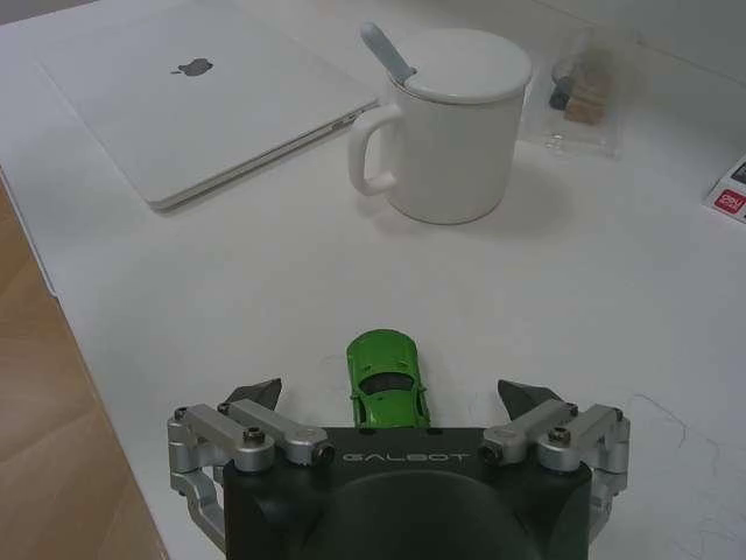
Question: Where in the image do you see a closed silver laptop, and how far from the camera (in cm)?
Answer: 199,95, 41 cm

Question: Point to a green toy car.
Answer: 387,378

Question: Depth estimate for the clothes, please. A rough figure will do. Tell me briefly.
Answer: I'd need a view that shows the clothes, and this one doesn't.

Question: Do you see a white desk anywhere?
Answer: yes

